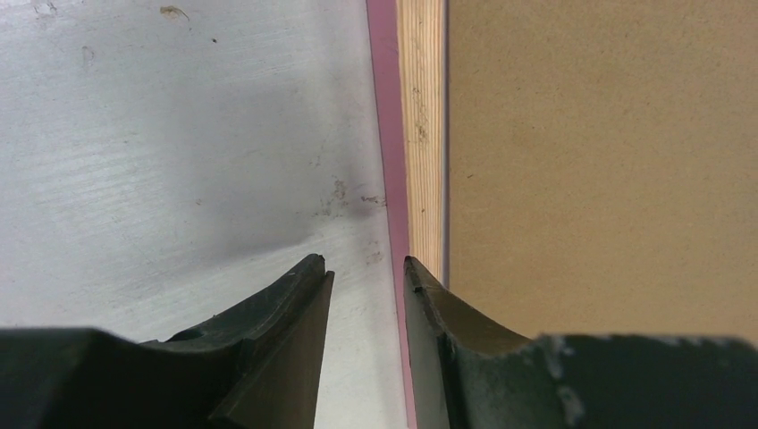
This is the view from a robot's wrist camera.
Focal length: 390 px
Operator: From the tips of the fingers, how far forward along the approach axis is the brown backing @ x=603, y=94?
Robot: 8.9 centimeters
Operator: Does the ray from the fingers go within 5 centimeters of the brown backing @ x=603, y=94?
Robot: No
